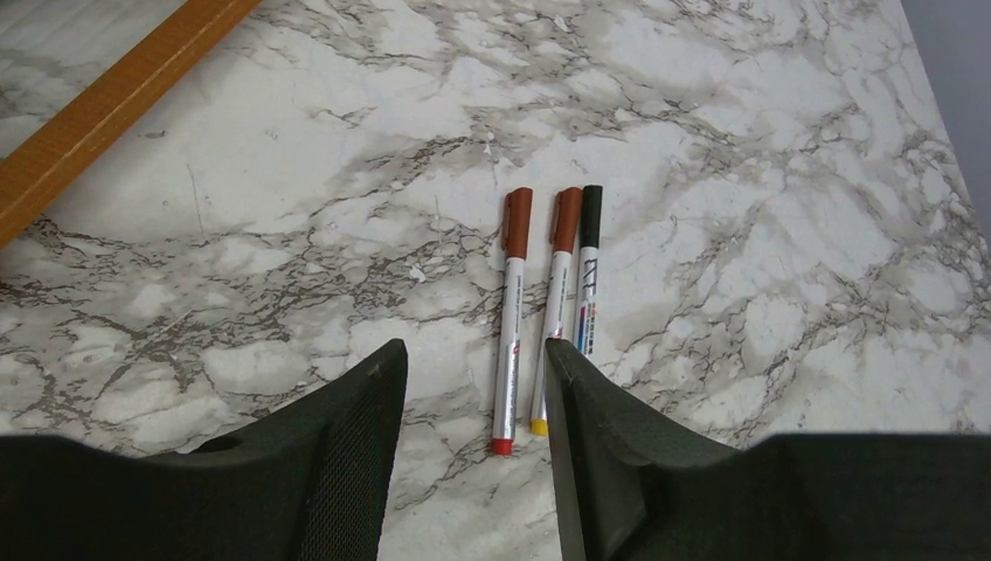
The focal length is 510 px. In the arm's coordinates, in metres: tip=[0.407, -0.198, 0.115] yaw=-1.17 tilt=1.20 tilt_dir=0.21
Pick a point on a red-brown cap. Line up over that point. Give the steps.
Red-brown cap: pixel (521, 198)
Going straight down, the gripper lands at: (387, 380)
Gap right in the image ≈ 0.064 m
Gap up in the image ≈ 0.100 m
Image right, in the arm's axes = (cos(yaw), sin(yaw)) = (cos(-1.17), sin(-1.17)) = (0.390, -0.921)
Image up, in the arm's axes = (-sin(yaw), cos(yaw)) = (0.921, 0.390)
Move = gap right × image right + gap up × image up = 0.064 × (0.390, -0.921) + 0.100 × (0.921, 0.390) = (0.117, -0.020) m
New position = tip + move = (0.407, -0.198) + (0.117, -0.020) = (0.524, -0.218) m
Length of the move = √(0.117² + (-0.020)²) = 0.119 m
Lined up to begin with (within 0.02 m)? 0.119 ≥ 0.02, so no
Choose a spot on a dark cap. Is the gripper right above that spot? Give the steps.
Dark cap: pixel (593, 189)
Going straight down, the gripper lands at: (387, 380)
Gap right in the image ≈ 0.113 m
Gap up in the image ≈ 0.115 m
Image right, in the arm's axes = (cos(yaw), sin(yaw)) = (cos(-1.17), sin(-1.17)) = (0.390, -0.921)
Image up, in the arm's axes = (-sin(yaw), cos(yaw)) = (0.921, 0.390)
Move = gap right × image right + gap up × image up = 0.113 × (0.390, -0.921) + 0.115 × (0.921, 0.390) = (0.150, -0.059) m
New position = tip + move = (0.407, -0.198) + (0.150, -0.059) = (0.557, -0.257) m
Length of the move = √(0.150² + (-0.059)²) = 0.161 m
Lined up (within 0.02 m)? 0.161 ≥ 0.02, so no
